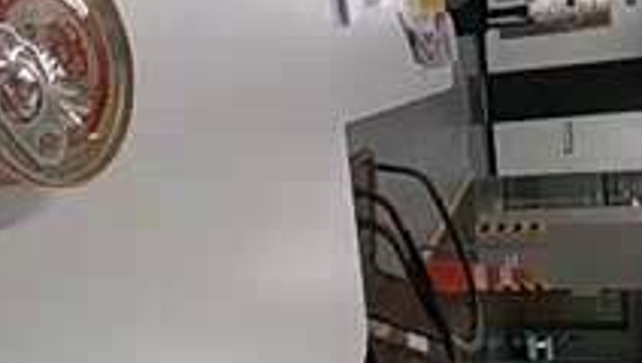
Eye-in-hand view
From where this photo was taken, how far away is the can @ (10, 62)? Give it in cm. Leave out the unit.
18.3

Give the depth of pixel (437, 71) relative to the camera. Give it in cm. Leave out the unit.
167.2

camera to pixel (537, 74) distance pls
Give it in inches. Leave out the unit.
301.9

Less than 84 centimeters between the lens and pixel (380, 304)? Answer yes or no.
No

